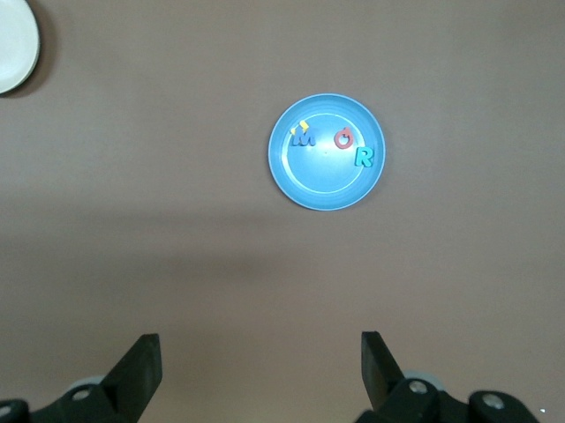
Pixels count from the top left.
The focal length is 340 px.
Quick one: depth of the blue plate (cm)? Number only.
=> 59.5
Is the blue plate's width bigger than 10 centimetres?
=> Yes.
